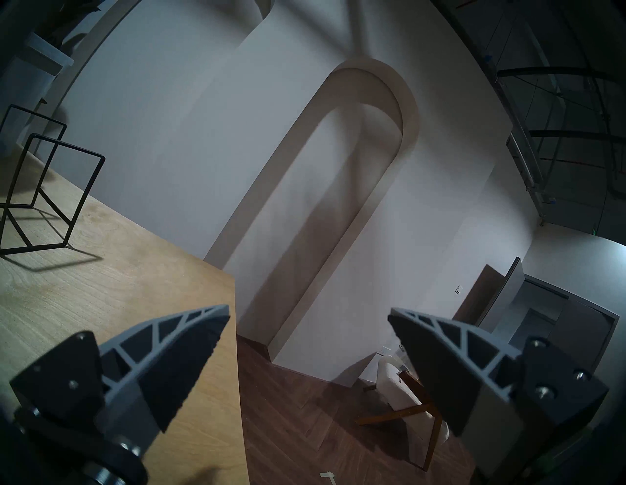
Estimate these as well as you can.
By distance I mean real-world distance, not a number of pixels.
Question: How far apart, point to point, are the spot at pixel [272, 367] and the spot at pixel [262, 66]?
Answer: approximately 6.2ft

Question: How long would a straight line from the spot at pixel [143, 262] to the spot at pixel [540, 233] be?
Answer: approximately 14.0ft

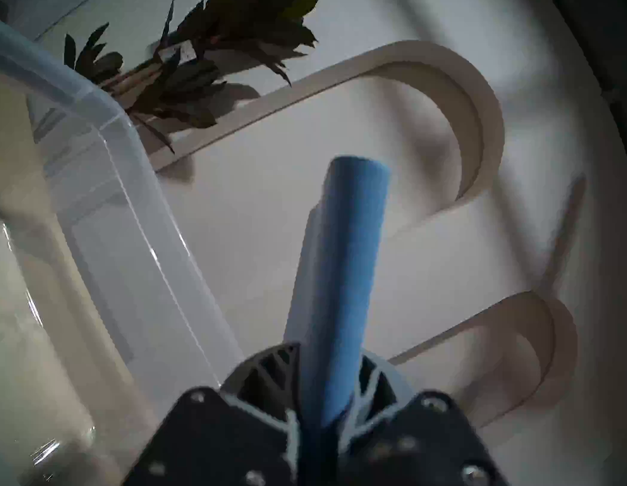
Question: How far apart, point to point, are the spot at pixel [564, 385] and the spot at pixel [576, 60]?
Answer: approximately 6.0ft

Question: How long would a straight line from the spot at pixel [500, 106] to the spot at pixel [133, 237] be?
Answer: approximately 5.1ft

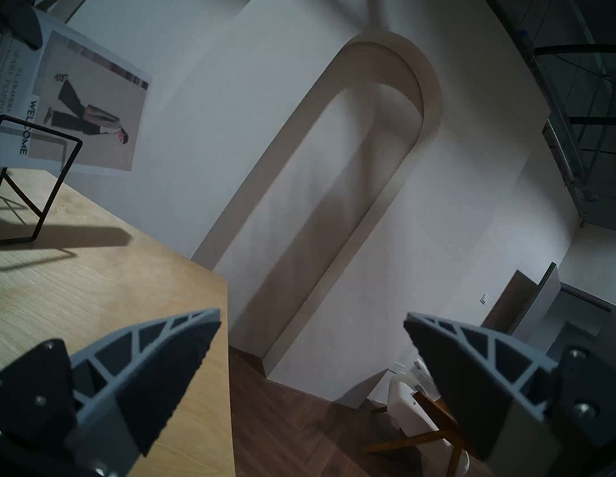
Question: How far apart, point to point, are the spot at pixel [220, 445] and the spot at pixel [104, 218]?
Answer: approximately 1.5ft

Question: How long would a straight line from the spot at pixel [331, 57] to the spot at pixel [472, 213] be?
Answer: approximately 4.7ft

